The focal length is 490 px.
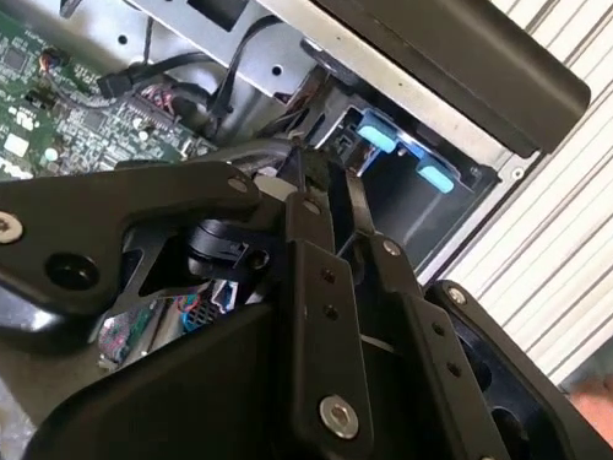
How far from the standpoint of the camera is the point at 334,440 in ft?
0.205

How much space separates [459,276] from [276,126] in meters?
0.237

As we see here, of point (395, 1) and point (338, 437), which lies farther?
point (395, 1)

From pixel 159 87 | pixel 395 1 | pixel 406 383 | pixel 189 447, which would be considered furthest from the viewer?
pixel 159 87

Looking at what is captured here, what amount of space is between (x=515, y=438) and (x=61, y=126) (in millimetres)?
322

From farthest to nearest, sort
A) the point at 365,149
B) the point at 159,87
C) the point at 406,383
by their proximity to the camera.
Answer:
1. the point at 159,87
2. the point at 365,149
3. the point at 406,383

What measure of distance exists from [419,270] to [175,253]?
5.47 inches

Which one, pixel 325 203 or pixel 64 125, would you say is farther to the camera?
pixel 64 125

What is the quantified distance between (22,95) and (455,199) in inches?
10.95

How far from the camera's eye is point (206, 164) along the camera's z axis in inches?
4.29

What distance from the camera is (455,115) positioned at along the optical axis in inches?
7.13

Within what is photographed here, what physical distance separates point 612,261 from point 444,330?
1.302 feet

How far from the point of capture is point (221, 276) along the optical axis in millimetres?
108

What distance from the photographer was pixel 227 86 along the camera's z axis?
23.9cm

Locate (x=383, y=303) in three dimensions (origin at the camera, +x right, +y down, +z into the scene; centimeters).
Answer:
(1.6, 1.6, 10.5)

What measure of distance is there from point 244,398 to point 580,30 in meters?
0.366

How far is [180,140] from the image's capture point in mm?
328

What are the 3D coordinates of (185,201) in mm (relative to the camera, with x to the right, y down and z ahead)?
(-24, -6, 97)

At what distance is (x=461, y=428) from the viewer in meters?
0.072

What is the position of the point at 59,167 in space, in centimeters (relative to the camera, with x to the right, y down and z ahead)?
(-17.1, -4.3, 33.1)

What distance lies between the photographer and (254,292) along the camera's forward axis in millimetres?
108

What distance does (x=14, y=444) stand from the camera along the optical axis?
0.060m

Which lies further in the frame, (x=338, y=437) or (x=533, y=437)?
(x=533, y=437)
